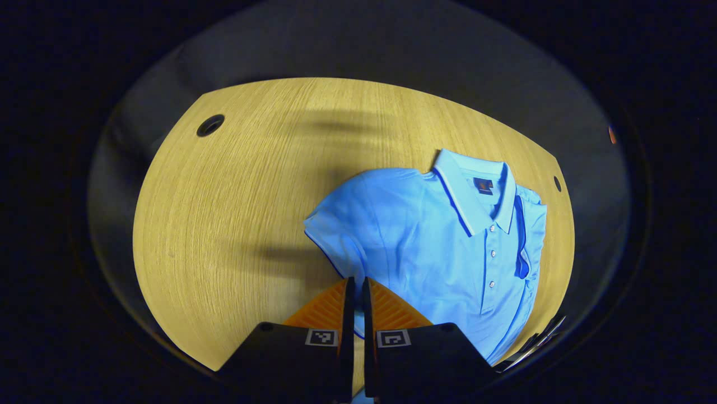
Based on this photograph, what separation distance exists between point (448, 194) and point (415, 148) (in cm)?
8.2

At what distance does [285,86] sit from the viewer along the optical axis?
23.7 cm

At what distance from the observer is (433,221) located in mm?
181

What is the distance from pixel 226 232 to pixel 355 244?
142 millimetres

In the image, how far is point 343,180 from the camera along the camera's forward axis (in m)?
0.191

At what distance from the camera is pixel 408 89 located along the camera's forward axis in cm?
26.9

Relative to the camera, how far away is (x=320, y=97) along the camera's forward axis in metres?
0.232

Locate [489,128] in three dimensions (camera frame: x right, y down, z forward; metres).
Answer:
(0.283, -0.187, 0.270)

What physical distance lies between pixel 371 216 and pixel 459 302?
158 mm

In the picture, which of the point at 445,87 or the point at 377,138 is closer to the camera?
the point at 377,138

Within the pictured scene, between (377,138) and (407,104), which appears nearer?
(377,138)

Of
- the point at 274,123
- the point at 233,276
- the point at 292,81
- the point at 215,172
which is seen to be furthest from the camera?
the point at 292,81

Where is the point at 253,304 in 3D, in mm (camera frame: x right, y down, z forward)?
(-110, 119, 137)

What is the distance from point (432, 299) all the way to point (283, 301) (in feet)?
0.511

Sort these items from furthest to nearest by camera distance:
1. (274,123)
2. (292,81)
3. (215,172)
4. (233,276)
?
(292,81) > (274,123) > (215,172) > (233,276)

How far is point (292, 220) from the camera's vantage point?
0.562ft

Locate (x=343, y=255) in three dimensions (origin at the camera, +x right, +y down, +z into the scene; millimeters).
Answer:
(-12, 49, 149)

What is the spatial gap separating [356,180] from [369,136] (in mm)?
80

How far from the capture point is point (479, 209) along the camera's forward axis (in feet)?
0.623

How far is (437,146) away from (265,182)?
0.231m

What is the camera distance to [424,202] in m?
0.185

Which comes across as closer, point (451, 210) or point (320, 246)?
point (320, 246)

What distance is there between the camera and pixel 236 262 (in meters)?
0.149
